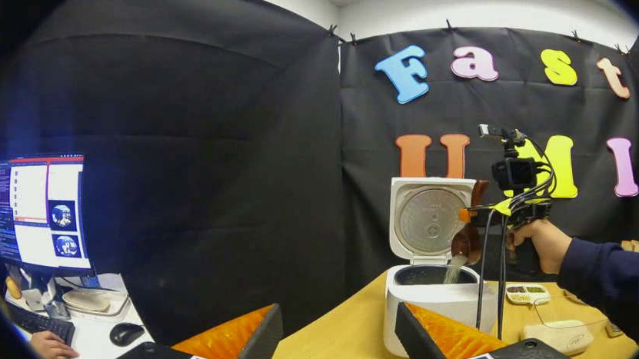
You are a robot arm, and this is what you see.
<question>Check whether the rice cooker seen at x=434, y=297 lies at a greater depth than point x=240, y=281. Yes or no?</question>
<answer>No.</answer>
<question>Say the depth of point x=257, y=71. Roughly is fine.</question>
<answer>Roughly 89 cm.</answer>
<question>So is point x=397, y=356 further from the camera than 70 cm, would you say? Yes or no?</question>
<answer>No.</answer>
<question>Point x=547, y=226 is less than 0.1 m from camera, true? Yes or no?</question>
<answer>No.</answer>
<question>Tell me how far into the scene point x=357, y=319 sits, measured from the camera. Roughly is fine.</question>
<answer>Roughly 53 cm.</answer>
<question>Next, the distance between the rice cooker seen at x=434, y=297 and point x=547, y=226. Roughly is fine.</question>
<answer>Roughly 22 cm.</answer>
